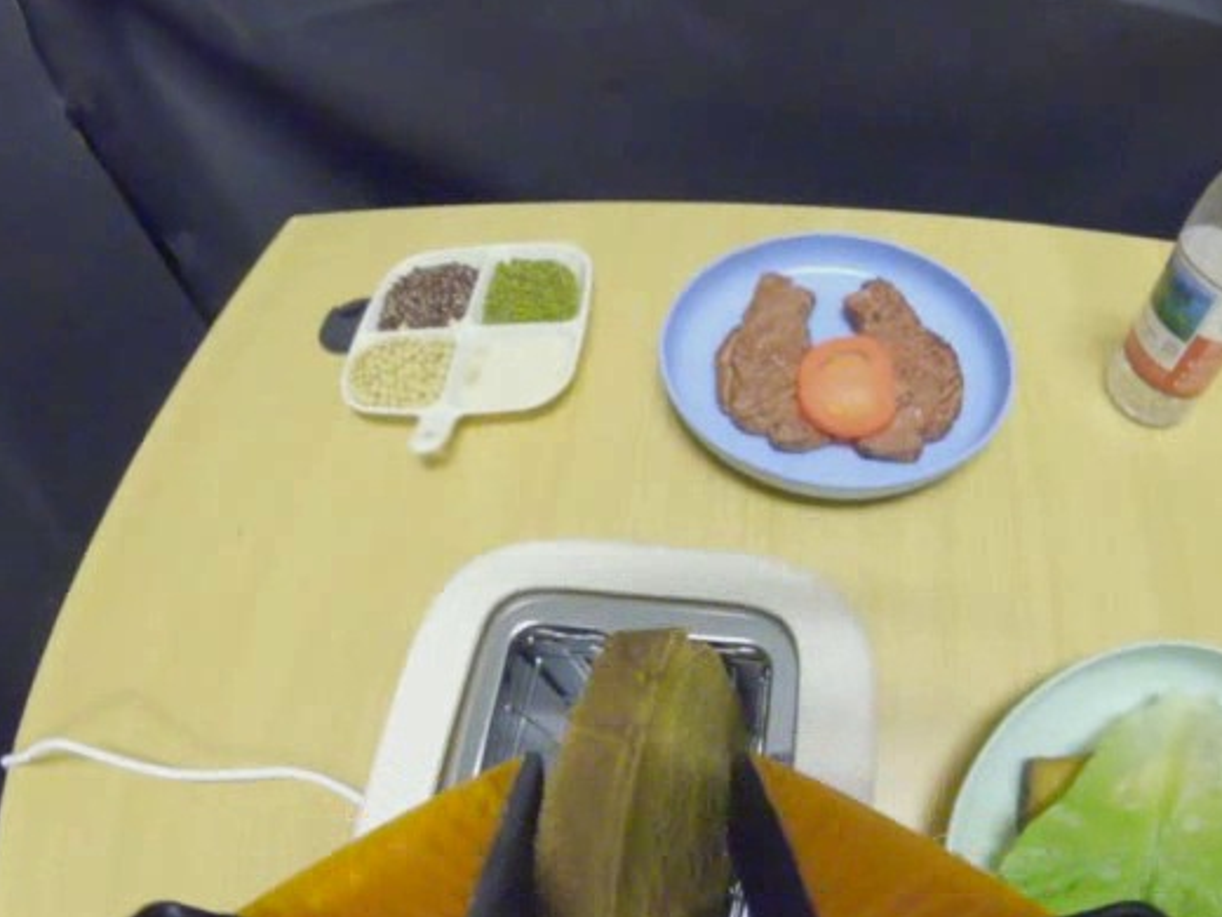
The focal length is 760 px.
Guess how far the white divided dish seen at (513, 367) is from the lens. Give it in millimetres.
446
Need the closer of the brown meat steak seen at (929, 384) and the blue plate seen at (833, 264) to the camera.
brown meat steak
